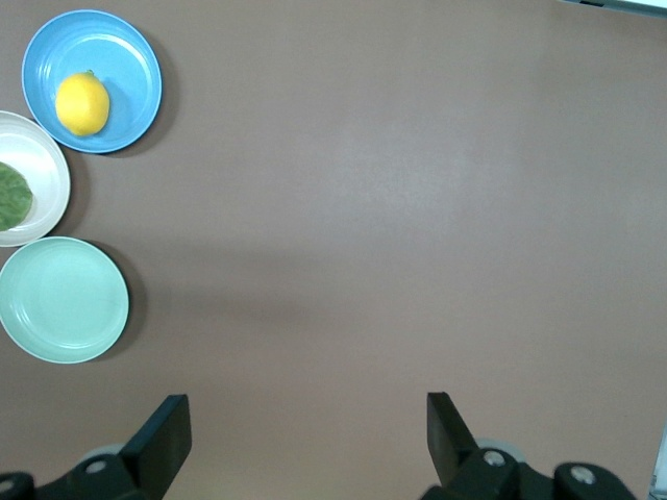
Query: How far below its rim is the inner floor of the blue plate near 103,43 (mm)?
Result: 14 mm.
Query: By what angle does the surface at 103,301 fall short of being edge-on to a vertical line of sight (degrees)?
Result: 89°.
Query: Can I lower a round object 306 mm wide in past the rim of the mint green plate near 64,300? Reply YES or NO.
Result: NO.
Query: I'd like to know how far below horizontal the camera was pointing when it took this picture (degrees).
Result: 84°.
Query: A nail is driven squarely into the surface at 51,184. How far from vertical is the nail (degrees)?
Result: 4°.
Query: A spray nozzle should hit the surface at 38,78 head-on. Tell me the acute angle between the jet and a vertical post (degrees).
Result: 23°.
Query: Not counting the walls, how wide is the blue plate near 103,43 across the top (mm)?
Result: 188 mm.
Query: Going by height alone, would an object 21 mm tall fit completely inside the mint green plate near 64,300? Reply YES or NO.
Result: NO.
